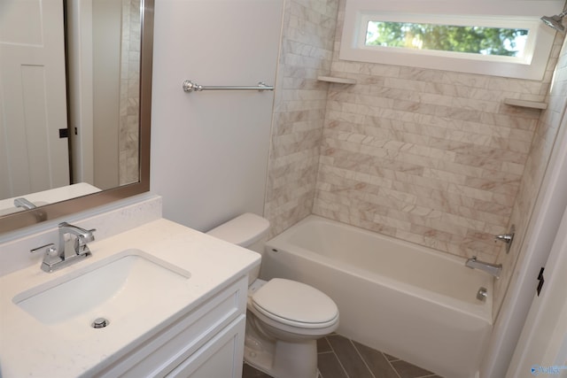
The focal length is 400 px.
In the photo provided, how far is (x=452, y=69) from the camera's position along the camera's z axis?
2488 millimetres

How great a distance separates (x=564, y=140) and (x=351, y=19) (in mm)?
1700

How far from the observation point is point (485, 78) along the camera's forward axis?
2.41 meters

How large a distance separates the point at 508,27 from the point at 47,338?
2.73 m

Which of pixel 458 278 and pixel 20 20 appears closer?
pixel 20 20

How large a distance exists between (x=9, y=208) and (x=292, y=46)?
1702 mm

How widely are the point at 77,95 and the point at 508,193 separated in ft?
8.00

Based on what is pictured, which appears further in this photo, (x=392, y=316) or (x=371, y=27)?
(x=371, y=27)

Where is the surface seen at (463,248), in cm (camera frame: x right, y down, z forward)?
(123, 40, 270)

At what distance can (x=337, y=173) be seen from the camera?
9.91 ft

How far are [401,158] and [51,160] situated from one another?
2.18m

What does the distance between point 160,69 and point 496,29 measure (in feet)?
6.76

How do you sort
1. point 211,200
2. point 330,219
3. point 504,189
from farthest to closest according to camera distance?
point 330,219
point 504,189
point 211,200

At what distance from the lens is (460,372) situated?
7.07ft

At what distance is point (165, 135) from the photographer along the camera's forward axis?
5.37 ft

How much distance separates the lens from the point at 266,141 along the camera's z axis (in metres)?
2.35

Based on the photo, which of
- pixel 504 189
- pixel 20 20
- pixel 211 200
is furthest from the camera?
pixel 504 189

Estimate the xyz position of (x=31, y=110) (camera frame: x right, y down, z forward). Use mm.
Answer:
(-741, -232, 1166)

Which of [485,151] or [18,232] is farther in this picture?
[485,151]

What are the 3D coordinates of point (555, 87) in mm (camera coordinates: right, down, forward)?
(1421, -533, 2074)

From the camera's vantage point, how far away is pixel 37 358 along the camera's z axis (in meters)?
0.88

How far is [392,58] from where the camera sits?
104 inches

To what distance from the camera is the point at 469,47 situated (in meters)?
2.52
